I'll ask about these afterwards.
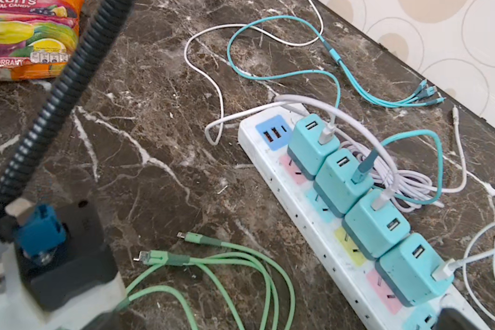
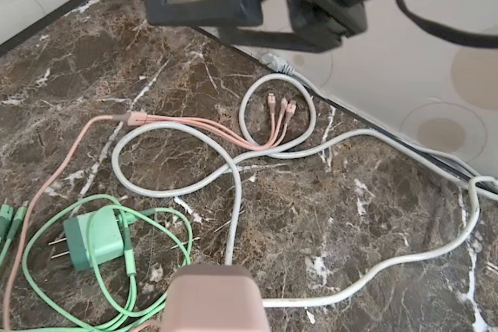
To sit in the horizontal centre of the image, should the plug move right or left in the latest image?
right
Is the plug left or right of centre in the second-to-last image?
right
